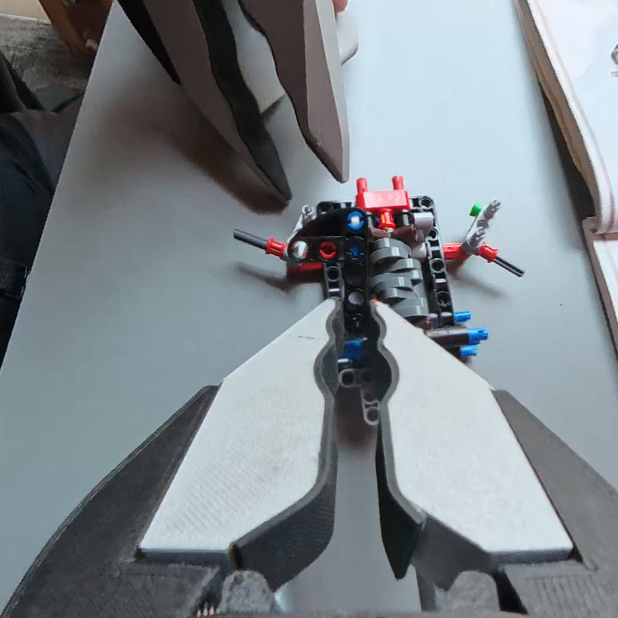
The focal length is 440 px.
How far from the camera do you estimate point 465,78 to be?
0.247 m

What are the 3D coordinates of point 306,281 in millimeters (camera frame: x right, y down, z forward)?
(1, -11, 206)

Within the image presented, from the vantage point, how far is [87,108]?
24.0 centimetres

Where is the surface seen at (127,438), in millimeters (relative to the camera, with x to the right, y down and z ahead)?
(-72, 54, 183)

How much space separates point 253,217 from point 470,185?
4.37 inches

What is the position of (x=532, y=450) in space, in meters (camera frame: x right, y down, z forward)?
(0.042, 0.026, 0.075)

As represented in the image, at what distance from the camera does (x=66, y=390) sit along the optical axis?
191 mm

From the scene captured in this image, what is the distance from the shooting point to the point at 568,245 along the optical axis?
0.212 m

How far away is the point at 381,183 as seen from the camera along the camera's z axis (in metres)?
0.225

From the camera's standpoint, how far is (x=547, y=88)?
9.45 inches

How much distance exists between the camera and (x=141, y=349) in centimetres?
19.7

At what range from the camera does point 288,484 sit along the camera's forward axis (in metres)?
0.073

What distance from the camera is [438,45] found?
0.255m
